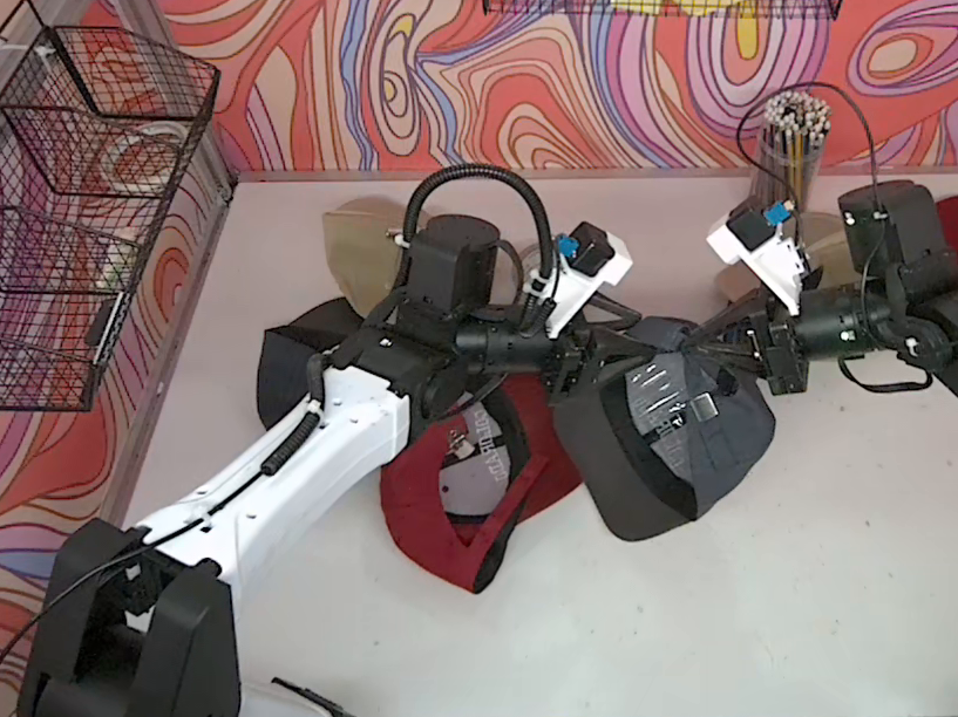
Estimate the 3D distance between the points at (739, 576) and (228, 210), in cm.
84.7
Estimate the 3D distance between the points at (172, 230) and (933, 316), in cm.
97.7
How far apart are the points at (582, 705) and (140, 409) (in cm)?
63.8
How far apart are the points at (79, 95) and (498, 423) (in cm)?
55.2
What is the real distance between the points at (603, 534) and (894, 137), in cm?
71.8
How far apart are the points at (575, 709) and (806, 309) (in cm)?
43.1
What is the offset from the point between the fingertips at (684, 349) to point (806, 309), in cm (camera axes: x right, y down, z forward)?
8.9, -3.8, -6.0
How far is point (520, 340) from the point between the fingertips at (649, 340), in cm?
12.9
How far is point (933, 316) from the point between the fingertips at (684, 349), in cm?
22.1
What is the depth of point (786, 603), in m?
0.857
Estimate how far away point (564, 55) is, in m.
1.130
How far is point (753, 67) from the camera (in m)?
1.148
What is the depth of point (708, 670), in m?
0.823
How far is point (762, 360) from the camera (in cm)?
69.9
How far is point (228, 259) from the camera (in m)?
1.177
